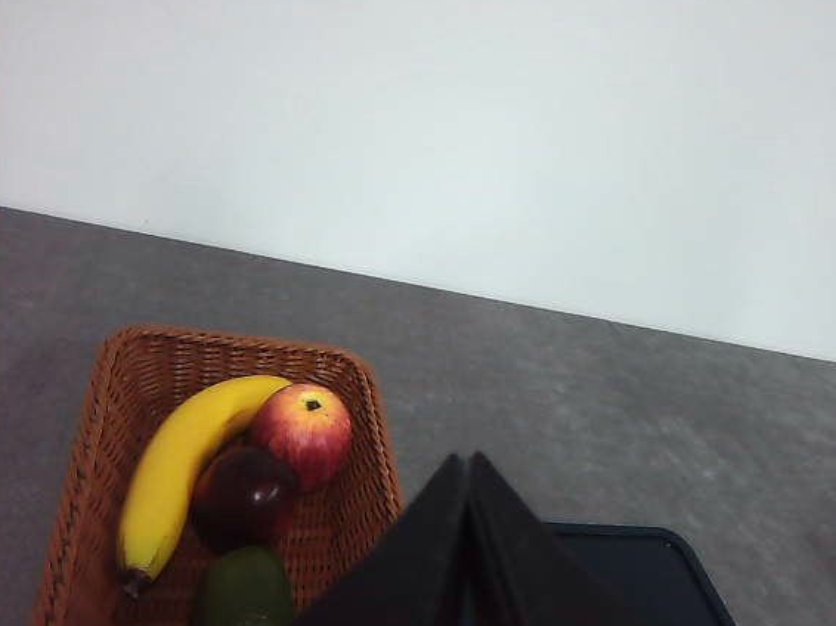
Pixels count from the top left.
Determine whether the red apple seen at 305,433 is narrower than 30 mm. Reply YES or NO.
NO
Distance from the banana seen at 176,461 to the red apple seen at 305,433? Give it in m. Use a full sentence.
The straight-line distance between the red apple seen at 305,433 and the banana seen at 176,461 is 0.08 m.
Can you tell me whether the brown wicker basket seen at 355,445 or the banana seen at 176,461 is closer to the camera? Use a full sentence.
Of the brown wicker basket seen at 355,445 and the banana seen at 176,461, the camera is closer to the banana.
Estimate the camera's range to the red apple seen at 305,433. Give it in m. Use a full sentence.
From where the picture was taken, the red apple seen at 305,433 is about 0.45 m away.
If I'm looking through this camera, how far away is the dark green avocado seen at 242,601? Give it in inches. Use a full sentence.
From the viewpoint of this photo, the dark green avocado seen at 242,601 is 14 in away.
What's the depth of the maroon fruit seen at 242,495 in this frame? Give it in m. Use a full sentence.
The maroon fruit seen at 242,495 sits 0.41 m from the camera.
